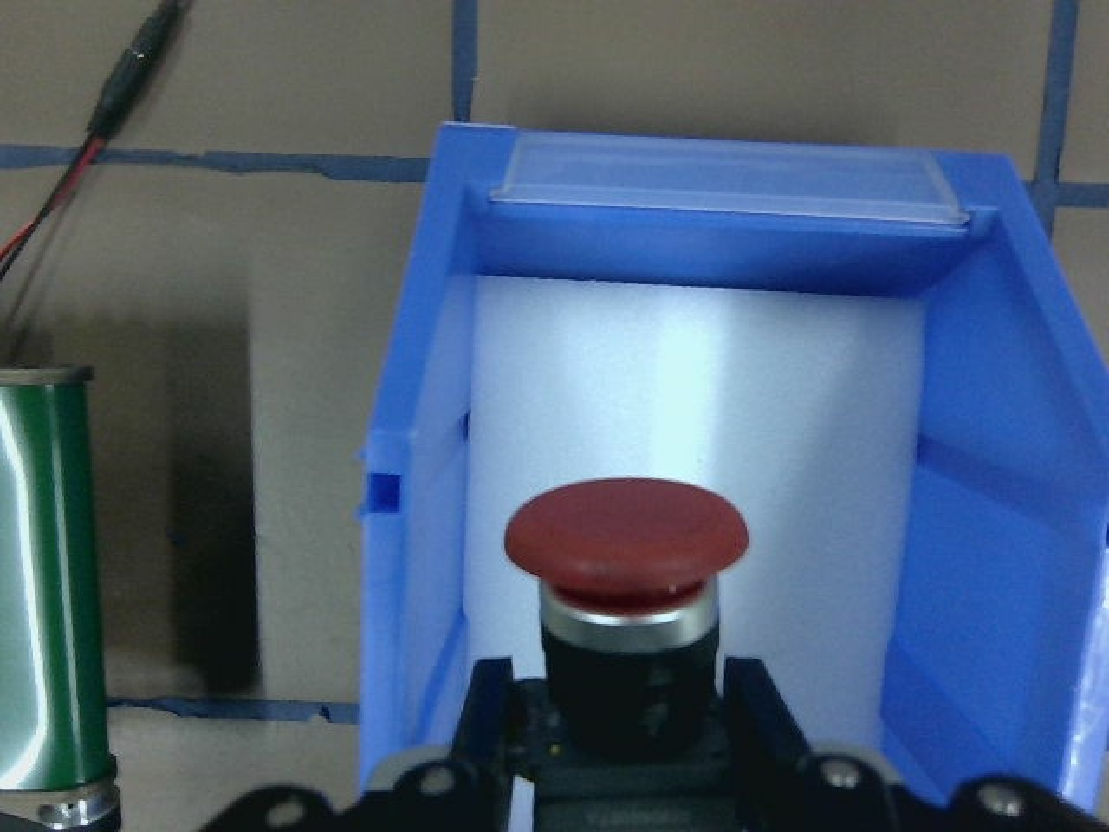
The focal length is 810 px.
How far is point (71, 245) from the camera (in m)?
0.33
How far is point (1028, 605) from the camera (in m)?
0.24
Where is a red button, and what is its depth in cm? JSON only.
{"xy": [598, 538], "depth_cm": 13.6}
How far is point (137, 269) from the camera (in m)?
0.34
